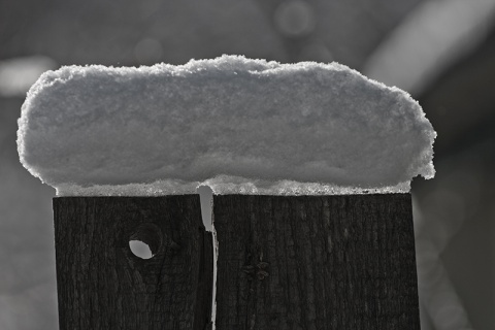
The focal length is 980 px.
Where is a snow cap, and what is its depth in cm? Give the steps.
Position in the image: (222, 130)
Opposite edges: (21, 127), (435, 133)
Apparent span = sqrt((435 - 21)^2 + (133 - 127)^2) = 414 px
True span ≈ 24.2 cm
Depth = focal length * true span / apparent span = 980 * 24.2 / 414 = 57.3 cm
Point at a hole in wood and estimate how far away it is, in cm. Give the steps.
Position in the image: (145, 240)
Opposite edges: (136, 256), (155, 225)
Apparent span = sqrt((155 - 136)^2 + (256 - 225)^2) = 36 px
True span ≈ 2.1 cm
Depth = focal length * true span / apparent span = 980 * 2.1 / 36 = 57.2 cm
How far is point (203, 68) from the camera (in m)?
0.58
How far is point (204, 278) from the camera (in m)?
0.58
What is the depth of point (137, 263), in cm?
57.3
